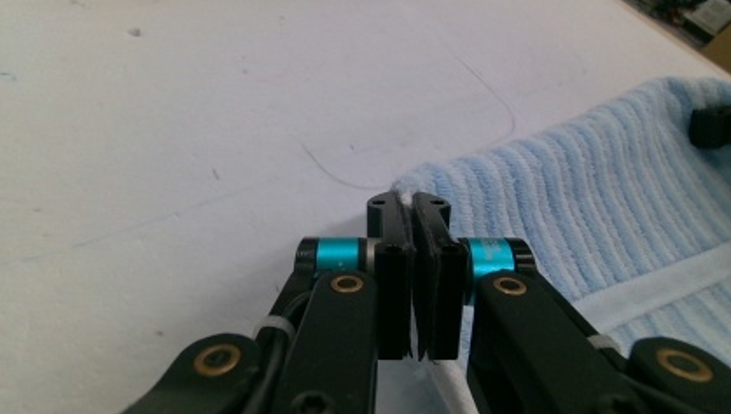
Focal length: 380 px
### how much behind the spot at x=32, y=95 is the spot at x=396, y=105
Around 6.1cm.

### depth of the spot at x=56, y=25
Around 18.4cm.

### What depth would a depth sensor at the camera report for the spot at x=341, y=299?
Around 6.7cm.

### Depth order question: does the spot at x=583, y=259 come after the spot at x=114, y=287 going away from the camera? Answer yes or no.
Yes.

### What's the camera depth reading for the towel located at x=609, y=198?
Around 20.7cm.

### Could you check if the spot at x=338, y=149 is closer to the camera than 40cm? Answer yes or no.
Yes.

### How far are the towel located at x=609, y=198 and the spot at x=56, y=25 from each other?
Around 29.7cm.

### How far is the spot at x=396, y=105 away from the spot at x=341, y=299?
Around 17.0cm.

